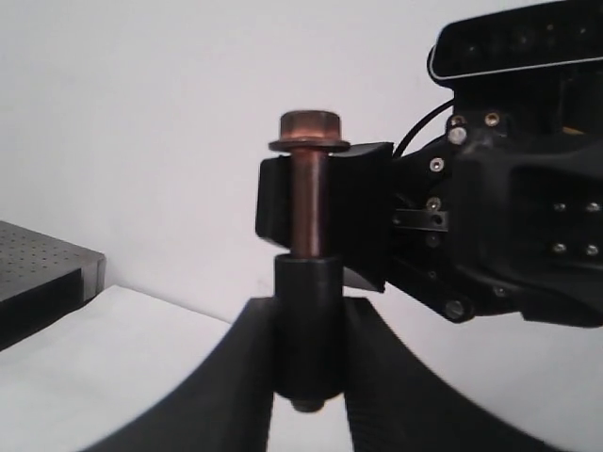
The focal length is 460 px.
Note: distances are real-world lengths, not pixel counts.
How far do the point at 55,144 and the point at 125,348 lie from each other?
0.384 meters

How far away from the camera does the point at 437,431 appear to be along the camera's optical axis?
2.47 inches

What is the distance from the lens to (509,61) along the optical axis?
0.176 m

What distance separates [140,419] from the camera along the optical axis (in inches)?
2.66

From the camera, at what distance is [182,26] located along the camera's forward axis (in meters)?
0.707

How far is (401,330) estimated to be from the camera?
2.410 feet

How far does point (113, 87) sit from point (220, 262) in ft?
1.103

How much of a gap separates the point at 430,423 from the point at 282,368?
0.159 feet

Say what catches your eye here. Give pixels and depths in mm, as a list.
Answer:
- short black tube [306,330]: 105 mm

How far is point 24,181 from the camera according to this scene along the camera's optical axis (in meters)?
0.871

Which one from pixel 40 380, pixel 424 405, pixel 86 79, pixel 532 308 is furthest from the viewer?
pixel 86 79

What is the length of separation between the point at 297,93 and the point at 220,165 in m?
0.171

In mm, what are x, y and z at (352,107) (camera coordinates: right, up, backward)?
(72, 139, -658)

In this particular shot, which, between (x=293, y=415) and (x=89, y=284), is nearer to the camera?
(x=293, y=415)

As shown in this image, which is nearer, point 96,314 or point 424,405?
point 424,405

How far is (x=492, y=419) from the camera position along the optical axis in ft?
0.219

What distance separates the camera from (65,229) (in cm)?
87.1

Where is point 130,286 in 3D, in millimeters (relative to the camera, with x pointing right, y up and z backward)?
(-315, -148, -858)
